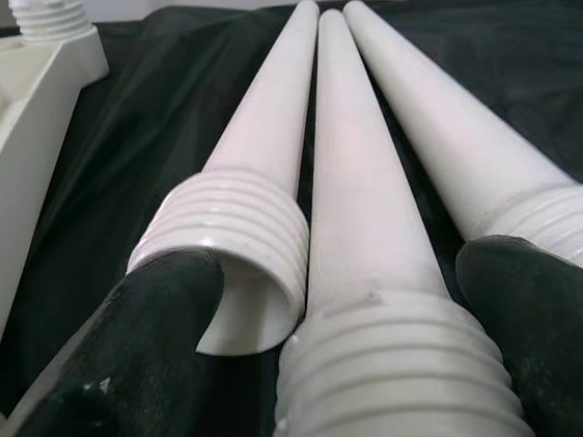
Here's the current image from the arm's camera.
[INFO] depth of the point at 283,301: 0.114 meters
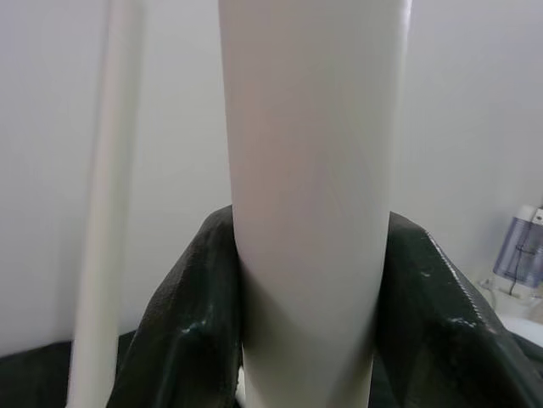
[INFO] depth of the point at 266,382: 0.075 meters
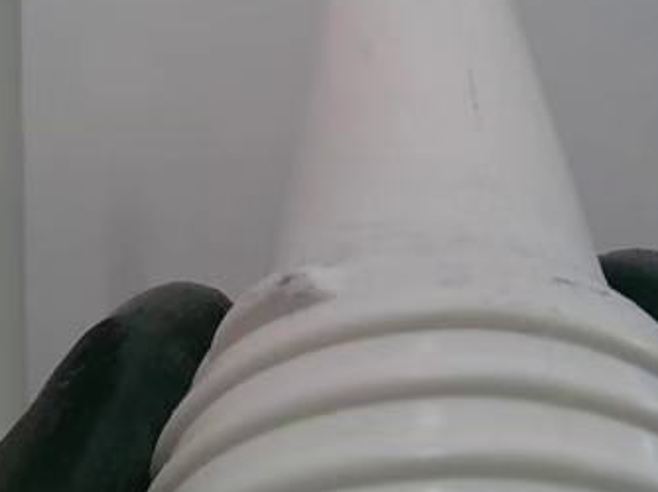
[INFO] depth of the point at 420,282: 0.061 meters
